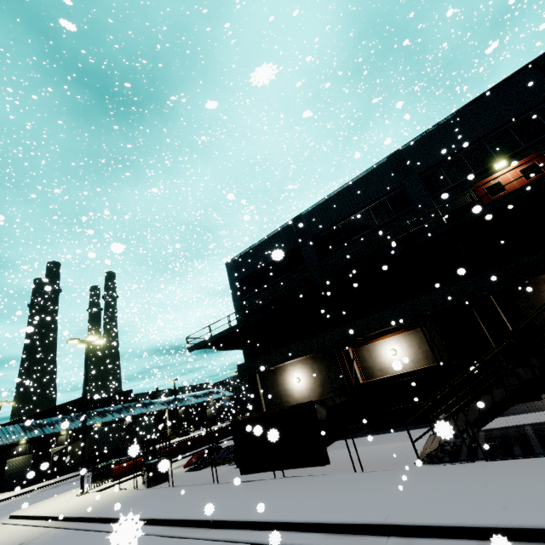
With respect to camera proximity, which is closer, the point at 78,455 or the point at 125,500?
the point at 125,500

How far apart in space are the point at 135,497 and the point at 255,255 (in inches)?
679

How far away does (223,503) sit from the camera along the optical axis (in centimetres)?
854

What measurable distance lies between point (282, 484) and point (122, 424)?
54.1 meters

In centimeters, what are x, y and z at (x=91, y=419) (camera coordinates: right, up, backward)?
(-2895, -2350, -4359)

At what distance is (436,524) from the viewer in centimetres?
464

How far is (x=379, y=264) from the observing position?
14367mm

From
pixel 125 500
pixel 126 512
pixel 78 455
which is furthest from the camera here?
pixel 78 455

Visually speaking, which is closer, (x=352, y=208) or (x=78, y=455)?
(x=352, y=208)

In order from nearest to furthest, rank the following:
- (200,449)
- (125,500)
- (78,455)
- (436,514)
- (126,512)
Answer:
(436,514), (126,512), (125,500), (200,449), (78,455)

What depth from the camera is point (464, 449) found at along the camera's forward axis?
319 inches

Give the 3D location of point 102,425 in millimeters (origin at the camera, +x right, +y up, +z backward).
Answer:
(-29769, -26785, -47750)

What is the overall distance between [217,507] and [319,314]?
1277 cm

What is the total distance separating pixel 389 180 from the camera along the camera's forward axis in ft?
59.2

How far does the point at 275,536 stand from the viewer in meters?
2.03

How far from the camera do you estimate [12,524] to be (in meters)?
15.4

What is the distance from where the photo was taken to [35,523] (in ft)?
45.3

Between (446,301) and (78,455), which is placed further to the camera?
(78,455)

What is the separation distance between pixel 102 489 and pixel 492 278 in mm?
24896

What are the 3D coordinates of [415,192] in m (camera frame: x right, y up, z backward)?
(8.73, 4.88, -16.69)

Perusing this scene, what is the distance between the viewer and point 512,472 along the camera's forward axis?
18.7 feet

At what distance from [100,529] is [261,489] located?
256 inches

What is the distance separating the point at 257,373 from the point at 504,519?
58.6 feet
